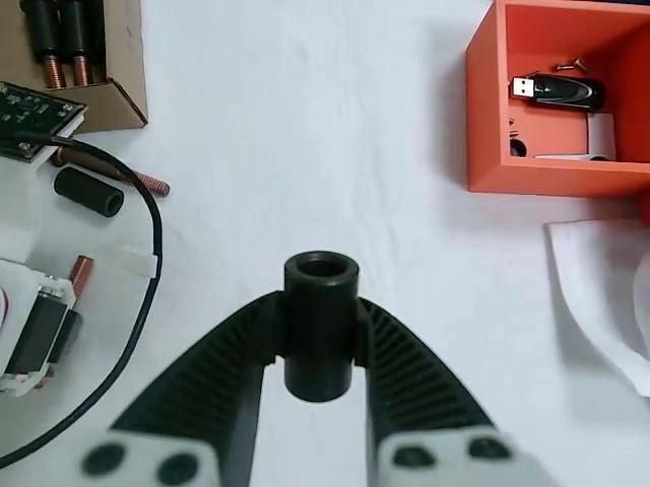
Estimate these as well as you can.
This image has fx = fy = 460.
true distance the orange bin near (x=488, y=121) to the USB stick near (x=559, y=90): 0.07 meters
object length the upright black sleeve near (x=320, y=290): 0.05 meters
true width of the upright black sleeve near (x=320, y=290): 0.02 meters
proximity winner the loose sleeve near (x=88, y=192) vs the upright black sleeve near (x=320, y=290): the upright black sleeve
